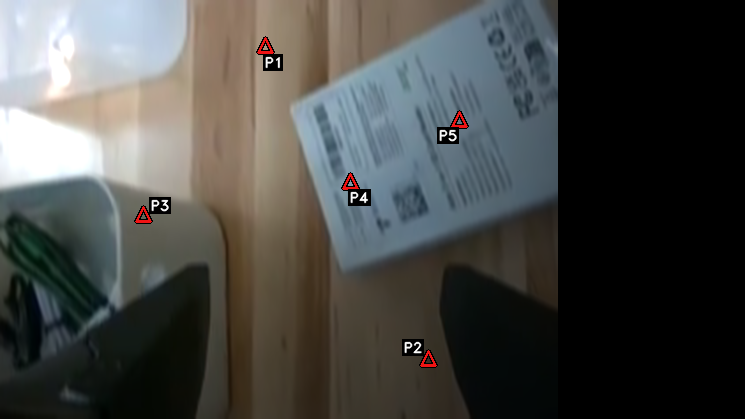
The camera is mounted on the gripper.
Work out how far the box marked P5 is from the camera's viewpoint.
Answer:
Around 22.9 cm.
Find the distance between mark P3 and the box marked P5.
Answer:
I'd say 14.0 cm.
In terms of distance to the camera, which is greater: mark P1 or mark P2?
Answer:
Mark P1 is further.
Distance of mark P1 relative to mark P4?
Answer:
That's roughly 9.9 cm.
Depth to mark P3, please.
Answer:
Its depth is about 25.4 cm.
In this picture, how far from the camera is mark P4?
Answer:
Roughly 25.3 cm from the viewpoint.
